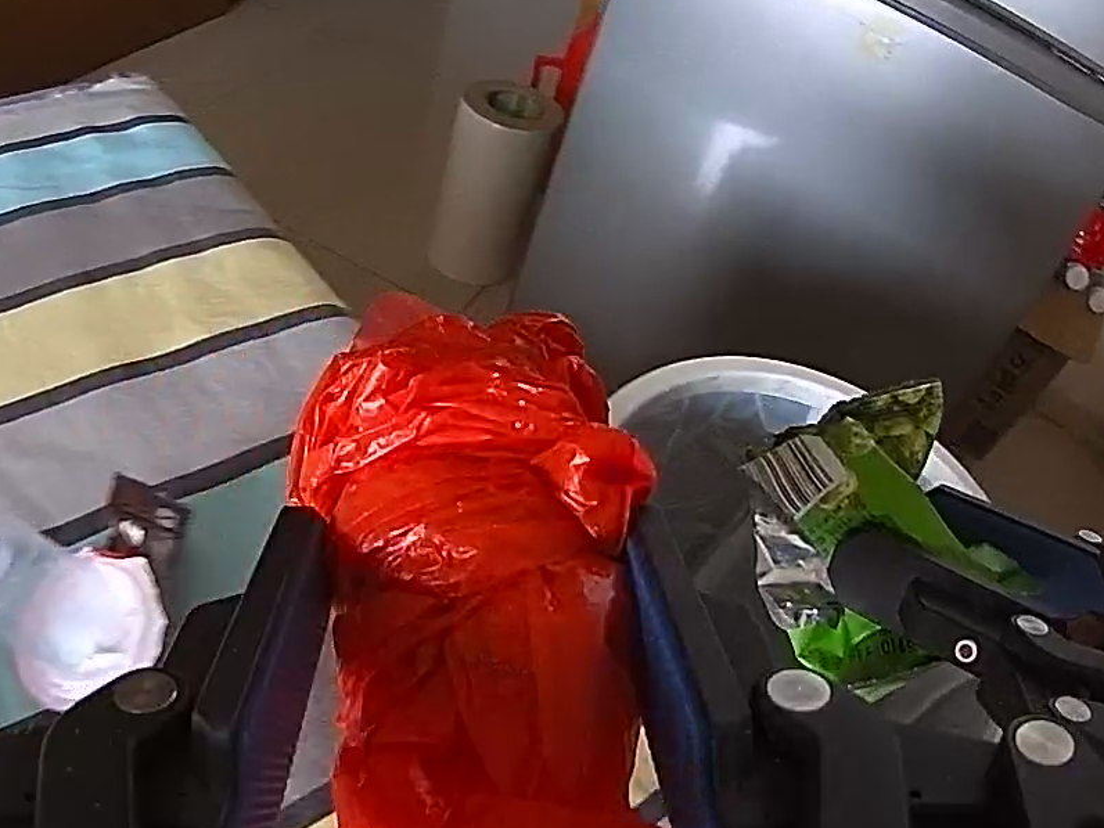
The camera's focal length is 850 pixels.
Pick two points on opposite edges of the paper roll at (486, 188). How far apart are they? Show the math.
Physical span ≈ 27.8 cm
Endpoints: (458, 281), (519, 83)
Span in pixels = √((519 - 458)² + (281 - 83)²) = 207 px
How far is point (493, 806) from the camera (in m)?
0.09
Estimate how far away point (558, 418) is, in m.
0.12
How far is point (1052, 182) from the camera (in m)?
0.60
